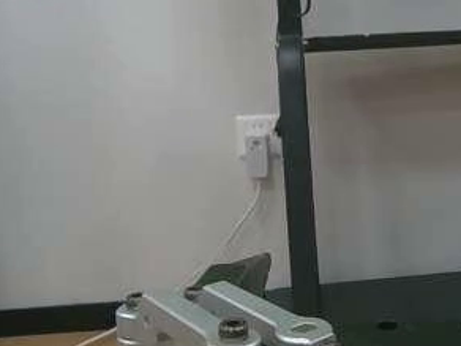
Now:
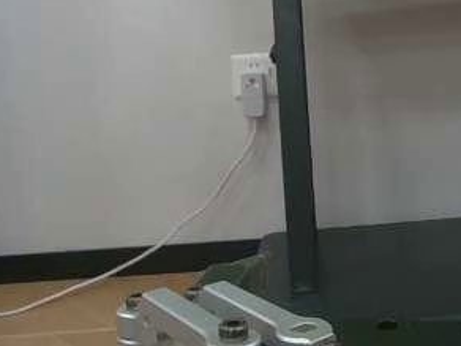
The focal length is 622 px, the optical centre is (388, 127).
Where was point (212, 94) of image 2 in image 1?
[217, 153]
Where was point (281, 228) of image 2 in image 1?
[286, 279]
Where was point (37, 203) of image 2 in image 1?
[45, 258]
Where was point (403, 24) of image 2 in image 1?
[403, 86]
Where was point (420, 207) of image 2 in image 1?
[419, 260]
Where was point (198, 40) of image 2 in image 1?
[203, 102]
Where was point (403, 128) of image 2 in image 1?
[403, 185]
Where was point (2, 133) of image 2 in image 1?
[11, 192]
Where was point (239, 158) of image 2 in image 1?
[243, 215]
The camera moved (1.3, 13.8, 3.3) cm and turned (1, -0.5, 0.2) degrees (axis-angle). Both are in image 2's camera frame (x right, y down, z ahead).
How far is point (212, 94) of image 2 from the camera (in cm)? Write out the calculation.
Same point in image 1: (217, 153)
Lens distortion: small
Without the rotation = (217, 153) rotated by (-1, 0.5, -0.2) degrees = (223, 164)
Shift in y = 164 − 94 = 70 px
Pixels from centre = 164 − 127 = 37 px
Depth = (focal length × move down − pixels from centre × move ahead) ÷ shift = (622 × 13.8 − 37 × 3.3) ÷ 70 = (8583.6 − 122.1) ÷ 70 = 8461.5 ÷ 70 = 120.9 cm
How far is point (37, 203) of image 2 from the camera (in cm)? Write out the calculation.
Same point in image 1: (45, 258)
Lens distortion: small
Without the rotation = (45, 258) rotated by (-1, 0.5, -0.2) degrees = (51, 270)
Shift in y = 270 − 203 = 67 px
Pixels from centre = 270 − 127 = 143 px
Depth = (focal length × move down − pixels from centre × move ahead) ÷ shift = (622 × 13.8 − 143 × 3.3) ÷ 67 = (8583.6 − 471.9) ÷ 67 = 8111.7 ÷ 67 = 121.1 cm
